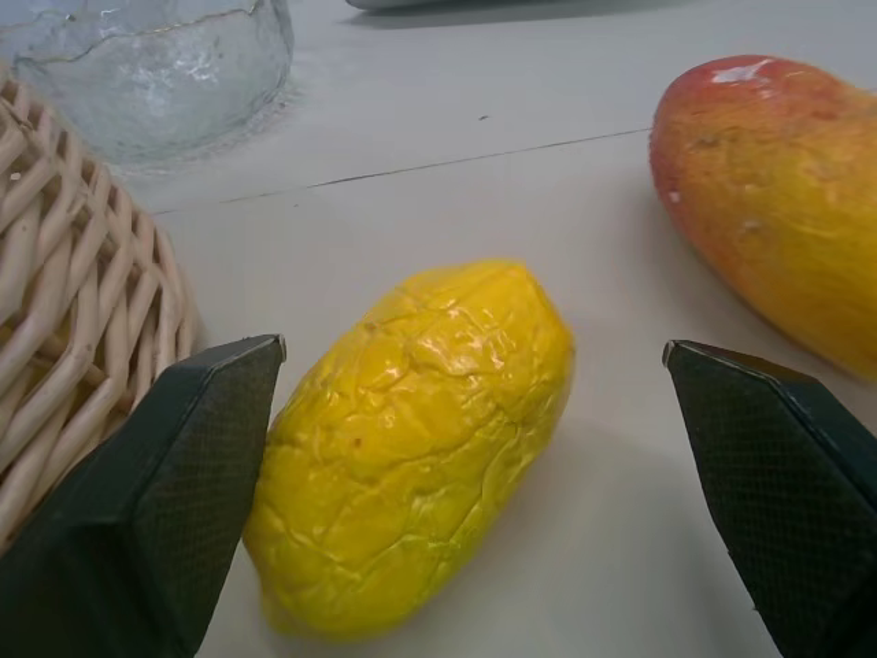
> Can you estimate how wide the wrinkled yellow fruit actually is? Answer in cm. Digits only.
4.1
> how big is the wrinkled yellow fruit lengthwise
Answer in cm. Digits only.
7.8
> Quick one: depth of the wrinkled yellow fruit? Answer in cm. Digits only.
8.3
